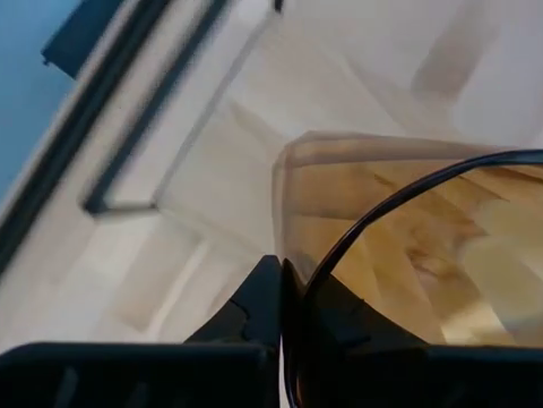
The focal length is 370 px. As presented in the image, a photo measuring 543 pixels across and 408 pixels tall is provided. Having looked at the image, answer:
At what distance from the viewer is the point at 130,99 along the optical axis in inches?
13.55

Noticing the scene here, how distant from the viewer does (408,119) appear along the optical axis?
1.084ft

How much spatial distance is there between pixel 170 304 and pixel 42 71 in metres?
1.14

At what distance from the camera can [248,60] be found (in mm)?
317

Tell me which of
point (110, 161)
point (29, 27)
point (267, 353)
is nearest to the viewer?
point (267, 353)

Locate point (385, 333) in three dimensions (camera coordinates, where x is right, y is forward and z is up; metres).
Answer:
(0.019, 0.062, -0.022)

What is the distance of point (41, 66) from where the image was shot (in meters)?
1.14

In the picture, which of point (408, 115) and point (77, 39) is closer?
point (408, 115)

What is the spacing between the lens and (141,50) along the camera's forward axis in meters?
0.34

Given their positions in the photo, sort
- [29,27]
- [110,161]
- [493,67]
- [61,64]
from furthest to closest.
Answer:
[29,27] > [61,64] > [493,67] > [110,161]

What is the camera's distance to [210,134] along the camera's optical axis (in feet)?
1.03

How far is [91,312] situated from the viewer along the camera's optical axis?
0.35 m

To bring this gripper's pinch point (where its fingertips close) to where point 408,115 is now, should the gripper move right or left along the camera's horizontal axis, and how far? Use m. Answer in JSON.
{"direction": "right", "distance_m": 0.117}

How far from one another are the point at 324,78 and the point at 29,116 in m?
1.18

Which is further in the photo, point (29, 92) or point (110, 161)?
point (29, 92)

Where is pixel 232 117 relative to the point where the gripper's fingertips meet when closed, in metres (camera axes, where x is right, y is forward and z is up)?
(-0.038, 0.207, 0.095)

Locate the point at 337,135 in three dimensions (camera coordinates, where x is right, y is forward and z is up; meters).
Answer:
(0.057, 0.325, 0.060)

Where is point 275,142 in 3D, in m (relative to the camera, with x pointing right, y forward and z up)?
(0.003, 0.320, 0.053)

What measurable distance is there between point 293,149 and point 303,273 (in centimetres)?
24.0

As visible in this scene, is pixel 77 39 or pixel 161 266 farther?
pixel 77 39

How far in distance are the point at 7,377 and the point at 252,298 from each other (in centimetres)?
4.6

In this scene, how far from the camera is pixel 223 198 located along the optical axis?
1.038 feet

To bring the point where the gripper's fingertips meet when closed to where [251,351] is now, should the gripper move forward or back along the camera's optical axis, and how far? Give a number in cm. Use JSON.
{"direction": "back", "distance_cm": 7.5}

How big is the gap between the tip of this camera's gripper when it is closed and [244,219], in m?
0.21

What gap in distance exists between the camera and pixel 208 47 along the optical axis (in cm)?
33.0

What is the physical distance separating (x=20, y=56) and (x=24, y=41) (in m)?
0.05

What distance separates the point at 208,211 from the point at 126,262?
0.11 metres
